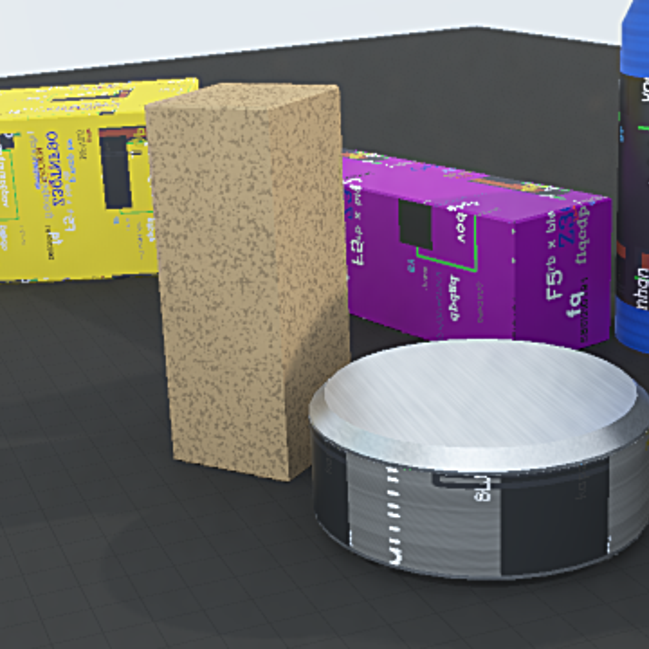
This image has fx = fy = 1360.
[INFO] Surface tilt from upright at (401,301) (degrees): 0 degrees
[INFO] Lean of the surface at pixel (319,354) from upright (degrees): 0 degrees
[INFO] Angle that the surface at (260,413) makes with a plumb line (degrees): 0 degrees
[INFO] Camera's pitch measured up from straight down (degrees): 72 degrees
